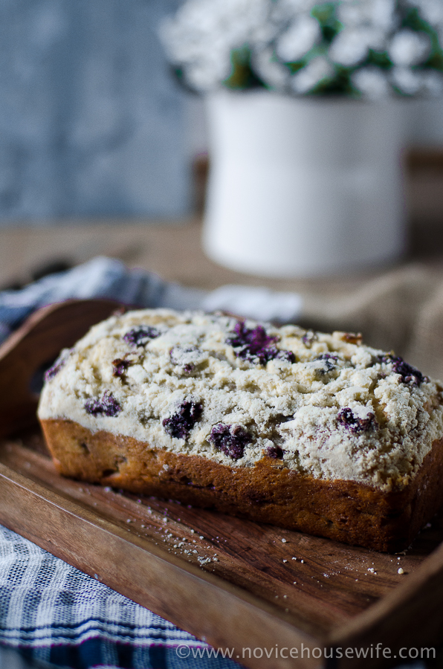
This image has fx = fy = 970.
[INFO] the white flower at (298, 39) → the white ceramic vase at (303, 184) length (centimetres): 10.8
[INFO] the white ceramic vase width (real) (centimetres): 14.2
[INFO] the white flower at (298, 39) size along longest axis (centimetres): 3.4
